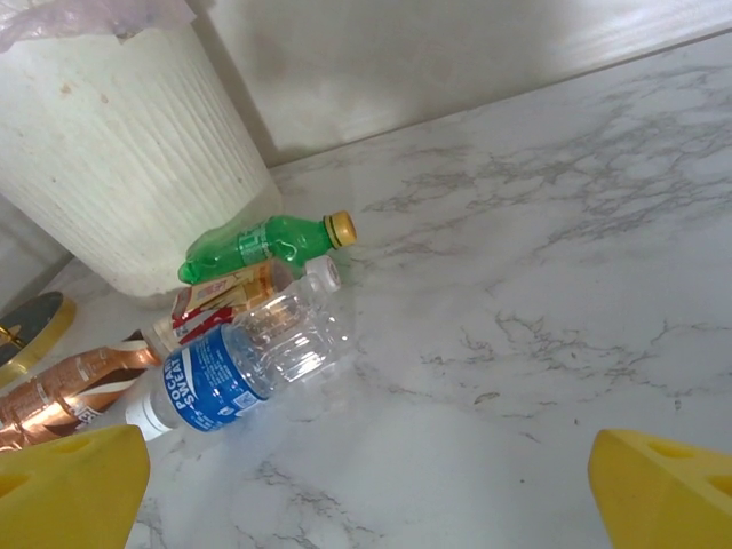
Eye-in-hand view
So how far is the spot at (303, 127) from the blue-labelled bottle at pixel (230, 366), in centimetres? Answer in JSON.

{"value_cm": 42.3}

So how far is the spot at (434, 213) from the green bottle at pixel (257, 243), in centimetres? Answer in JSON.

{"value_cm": 15.9}

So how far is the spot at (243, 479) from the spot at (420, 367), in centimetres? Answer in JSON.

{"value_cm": 13.3}

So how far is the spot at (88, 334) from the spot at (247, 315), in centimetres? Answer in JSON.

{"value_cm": 32.7}

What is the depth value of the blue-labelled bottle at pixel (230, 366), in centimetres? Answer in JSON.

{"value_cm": 28.2}

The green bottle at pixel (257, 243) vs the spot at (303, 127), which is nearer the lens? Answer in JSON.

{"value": "green bottle at pixel (257, 243)"}

